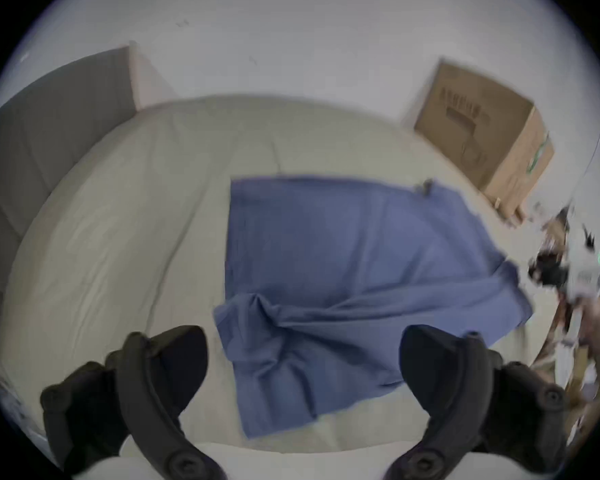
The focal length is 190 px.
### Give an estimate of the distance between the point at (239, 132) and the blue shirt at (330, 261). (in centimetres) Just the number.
36.4

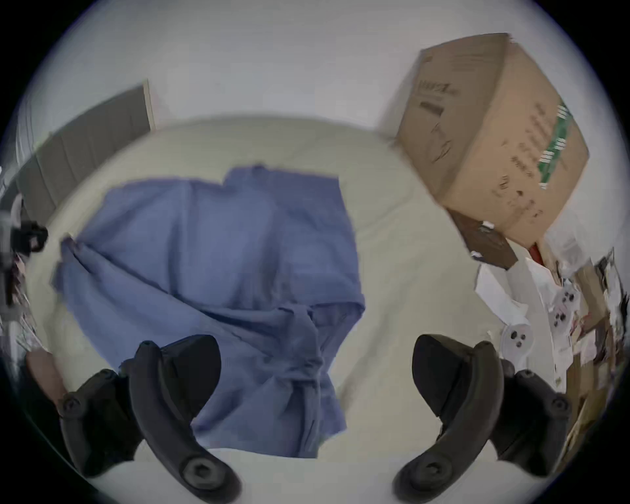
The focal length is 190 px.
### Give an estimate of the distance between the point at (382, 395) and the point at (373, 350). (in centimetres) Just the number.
5.2

